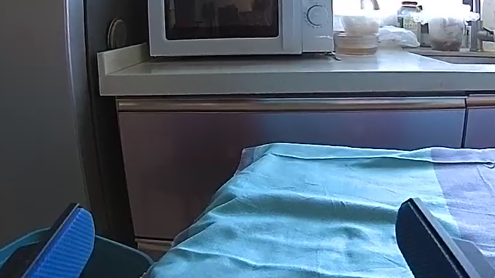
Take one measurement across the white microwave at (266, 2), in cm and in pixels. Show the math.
Physical size: about 45.0 cm
Edge pixels: (148, 5), (331, 1)
Apparent size = sqrt((331 - 148)^2 + (5 - 1)^2) = 183 px
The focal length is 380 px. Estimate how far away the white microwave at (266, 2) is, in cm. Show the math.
Depth = focal length * physical size / apparent size = 380 * 45.0 / 183 = 93.4 cm
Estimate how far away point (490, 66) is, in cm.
76.0
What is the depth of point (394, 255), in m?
0.271
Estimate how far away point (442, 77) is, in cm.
69.0
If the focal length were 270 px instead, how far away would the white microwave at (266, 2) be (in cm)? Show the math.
Depth = focal length * physical size / apparent size = 270 * 45.0 / 183 = 66.4 cm
